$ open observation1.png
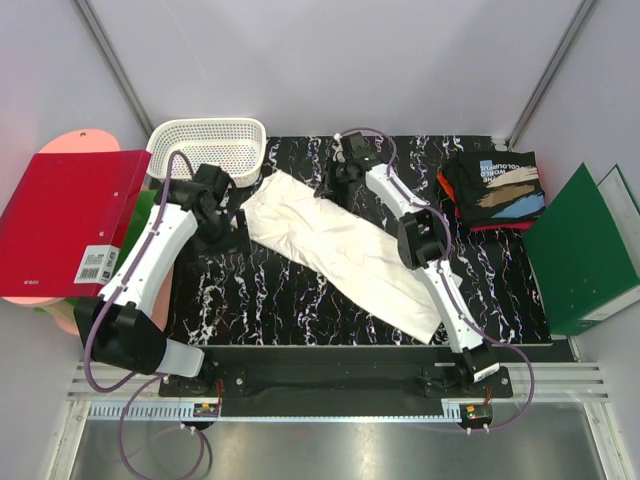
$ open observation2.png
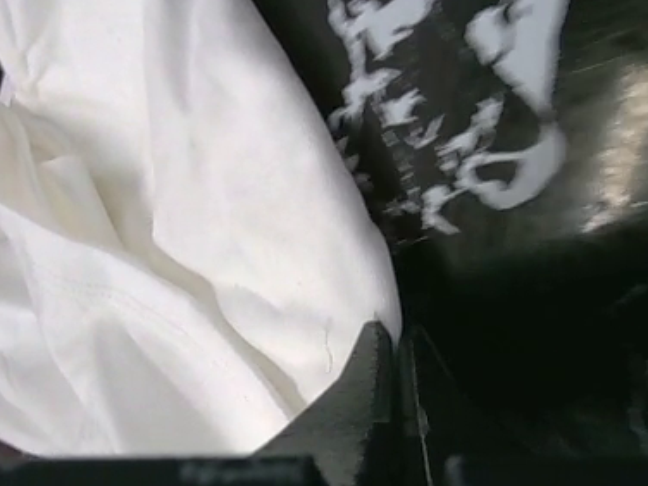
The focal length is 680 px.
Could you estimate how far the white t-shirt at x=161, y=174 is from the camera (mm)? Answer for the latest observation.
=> About 176 millimetres from the camera.
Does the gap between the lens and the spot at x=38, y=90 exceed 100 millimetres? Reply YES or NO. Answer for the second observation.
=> YES
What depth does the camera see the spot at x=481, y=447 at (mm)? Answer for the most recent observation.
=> Depth: 80 millimetres.
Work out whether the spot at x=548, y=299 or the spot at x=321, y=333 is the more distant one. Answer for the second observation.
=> The spot at x=321, y=333, by depth.
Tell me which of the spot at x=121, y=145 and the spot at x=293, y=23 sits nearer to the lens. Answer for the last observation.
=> It looks like the spot at x=293, y=23 is nearer.
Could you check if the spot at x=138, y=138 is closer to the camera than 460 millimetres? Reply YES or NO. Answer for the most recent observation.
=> YES
